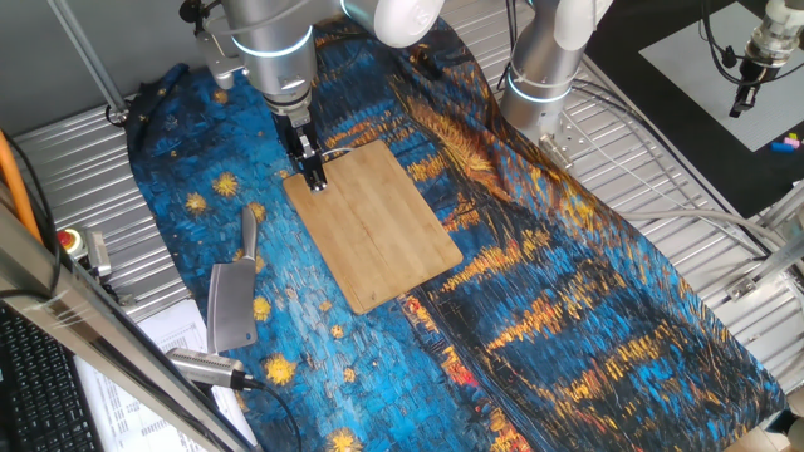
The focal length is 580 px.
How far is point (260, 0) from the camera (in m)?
0.637
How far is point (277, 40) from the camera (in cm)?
69.0
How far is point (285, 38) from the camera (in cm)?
69.3
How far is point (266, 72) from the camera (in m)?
0.733
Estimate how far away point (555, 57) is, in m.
1.012
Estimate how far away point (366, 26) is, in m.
0.679
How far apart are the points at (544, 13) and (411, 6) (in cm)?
39.6
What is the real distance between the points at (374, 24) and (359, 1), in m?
0.030
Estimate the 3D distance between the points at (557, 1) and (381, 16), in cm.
39.5
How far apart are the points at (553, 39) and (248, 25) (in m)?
0.541
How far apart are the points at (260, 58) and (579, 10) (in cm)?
51.0
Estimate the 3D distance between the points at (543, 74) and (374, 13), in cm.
49.6
